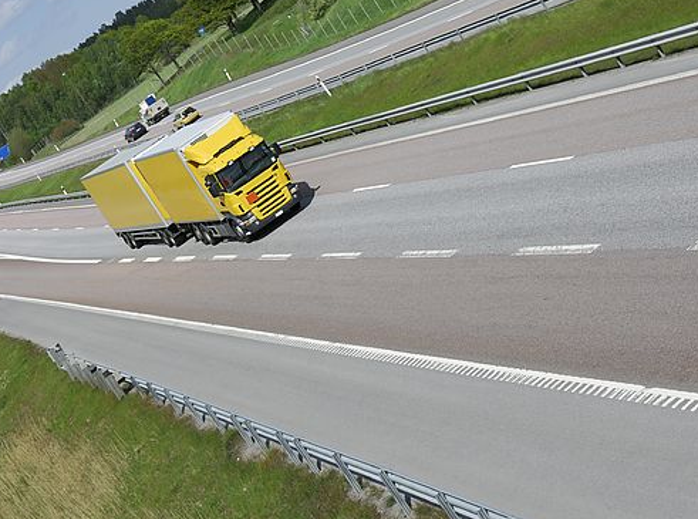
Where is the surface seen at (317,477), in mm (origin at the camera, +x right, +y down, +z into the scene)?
(-593, 3958, 16609)

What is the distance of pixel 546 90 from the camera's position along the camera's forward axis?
97.4 ft

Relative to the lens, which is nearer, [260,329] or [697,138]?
[697,138]

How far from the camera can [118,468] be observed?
76.2 ft

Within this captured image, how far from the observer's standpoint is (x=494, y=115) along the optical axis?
3034 centimetres

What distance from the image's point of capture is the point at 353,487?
51.1 feet

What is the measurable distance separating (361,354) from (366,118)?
71.4ft

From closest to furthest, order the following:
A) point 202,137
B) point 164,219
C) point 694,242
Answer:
point 694,242 < point 202,137 < point 164,219

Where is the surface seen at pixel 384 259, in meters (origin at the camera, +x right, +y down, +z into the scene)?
(0.92, -0.01, 24.20)

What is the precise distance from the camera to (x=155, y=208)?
40.2 metres

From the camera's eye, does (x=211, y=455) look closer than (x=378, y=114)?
Yes

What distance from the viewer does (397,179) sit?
30087 mm

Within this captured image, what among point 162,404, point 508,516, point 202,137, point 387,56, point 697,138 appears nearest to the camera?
point 508,516

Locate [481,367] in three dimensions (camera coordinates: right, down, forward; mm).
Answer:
(2313, 1903, 16352)

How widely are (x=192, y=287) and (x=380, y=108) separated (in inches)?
571

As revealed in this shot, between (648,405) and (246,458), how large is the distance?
29.9 feet

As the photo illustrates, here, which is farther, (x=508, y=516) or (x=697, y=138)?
(x=697, y=138)

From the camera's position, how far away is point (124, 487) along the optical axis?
72.4 ft

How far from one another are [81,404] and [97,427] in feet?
9.48

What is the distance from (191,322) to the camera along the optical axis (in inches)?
1169

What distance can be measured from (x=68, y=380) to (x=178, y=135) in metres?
10.7

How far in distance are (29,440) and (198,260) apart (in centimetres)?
1046

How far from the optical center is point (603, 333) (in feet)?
49.3
